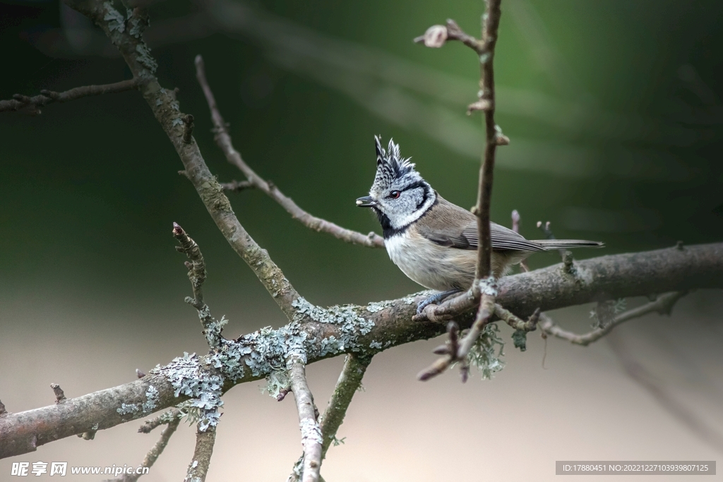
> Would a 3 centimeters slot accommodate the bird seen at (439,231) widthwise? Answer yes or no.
no
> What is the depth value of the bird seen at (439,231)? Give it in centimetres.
approx. 34.7 centimeters
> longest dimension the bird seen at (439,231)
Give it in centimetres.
approx. 10.8 centimeters
